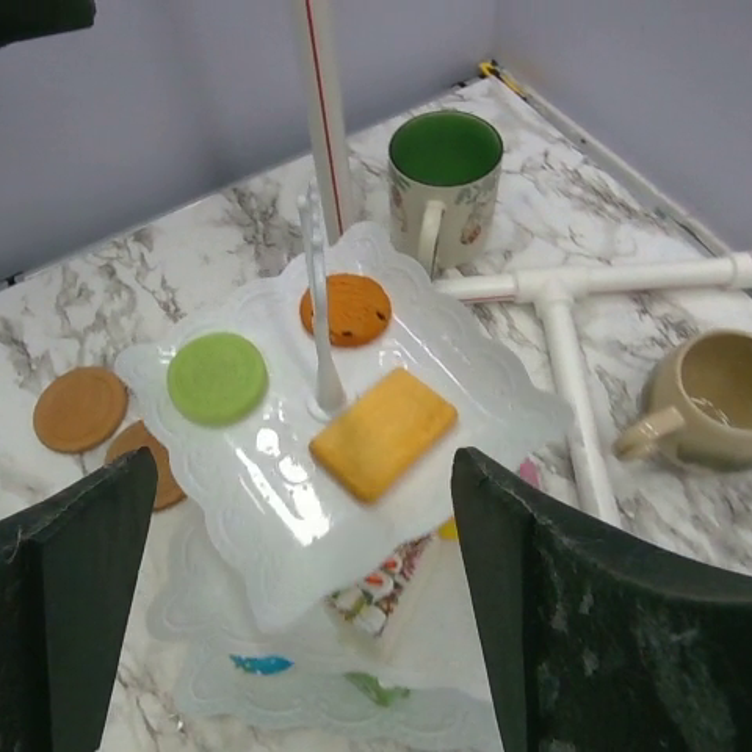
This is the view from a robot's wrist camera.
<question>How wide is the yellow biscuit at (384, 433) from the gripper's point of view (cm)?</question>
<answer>approx. 3.6 centimetres</answer>
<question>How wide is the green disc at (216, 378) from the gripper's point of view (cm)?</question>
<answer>approx. 4.5 centimetres</answer>
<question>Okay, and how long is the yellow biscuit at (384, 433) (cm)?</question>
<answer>approx. 5.5 centimetres</answer>
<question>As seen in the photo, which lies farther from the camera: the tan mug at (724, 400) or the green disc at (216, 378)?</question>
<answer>the tan mug</answer>
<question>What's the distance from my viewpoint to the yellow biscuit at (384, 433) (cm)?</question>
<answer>approx. 25.1 centimetres</answer>
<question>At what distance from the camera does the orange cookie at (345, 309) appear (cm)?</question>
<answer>approx. 29.0 centimetres</answer>
